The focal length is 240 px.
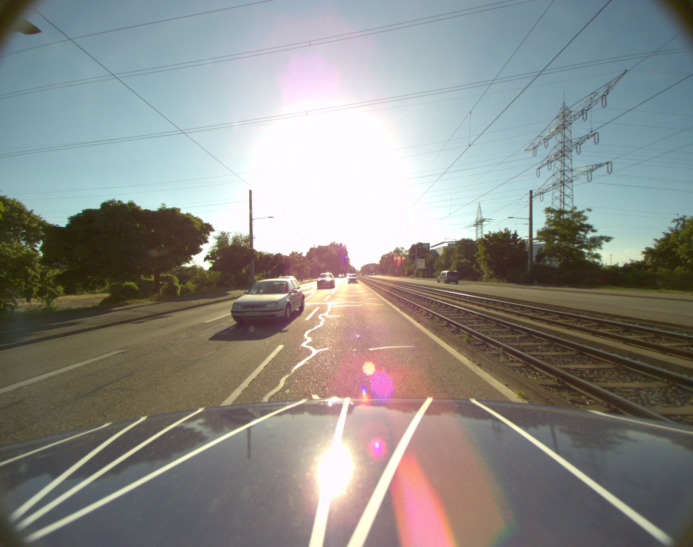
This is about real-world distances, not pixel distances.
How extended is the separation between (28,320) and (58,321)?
0.75 m

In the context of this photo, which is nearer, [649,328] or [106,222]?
[649,328]

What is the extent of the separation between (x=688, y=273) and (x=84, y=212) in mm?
40849

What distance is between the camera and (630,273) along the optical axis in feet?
67.0

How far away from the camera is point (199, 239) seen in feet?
52.2

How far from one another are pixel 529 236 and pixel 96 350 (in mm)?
37750

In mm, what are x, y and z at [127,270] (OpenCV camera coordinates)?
(-12887, -304, 14224)

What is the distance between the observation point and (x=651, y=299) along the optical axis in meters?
14.9

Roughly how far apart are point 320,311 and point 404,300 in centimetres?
667

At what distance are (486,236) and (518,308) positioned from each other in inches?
1156

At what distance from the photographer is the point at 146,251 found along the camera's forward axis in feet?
44.6

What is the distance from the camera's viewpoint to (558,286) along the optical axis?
80.2ft

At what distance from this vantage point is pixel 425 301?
14.5m

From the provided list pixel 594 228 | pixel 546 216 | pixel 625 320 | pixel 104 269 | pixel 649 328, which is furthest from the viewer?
pixel 546 216

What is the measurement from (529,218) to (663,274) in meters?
12.3

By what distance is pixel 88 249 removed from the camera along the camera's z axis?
11.3 metres

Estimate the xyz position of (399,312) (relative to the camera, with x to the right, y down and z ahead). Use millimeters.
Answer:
(2062, 1469, 9828)

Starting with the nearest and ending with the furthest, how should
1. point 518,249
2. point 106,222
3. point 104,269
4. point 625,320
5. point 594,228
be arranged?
point 625,320 → point 106,222 → point 104,269 → point 594,228 → point 518,249

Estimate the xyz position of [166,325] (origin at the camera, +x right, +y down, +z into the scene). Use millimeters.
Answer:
(-6426, 1765, 8642)

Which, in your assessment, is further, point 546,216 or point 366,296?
point 546,216

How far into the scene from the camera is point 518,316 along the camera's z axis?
8808 millimetres

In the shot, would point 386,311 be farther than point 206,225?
No

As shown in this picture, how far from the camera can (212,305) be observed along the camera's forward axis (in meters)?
14.1
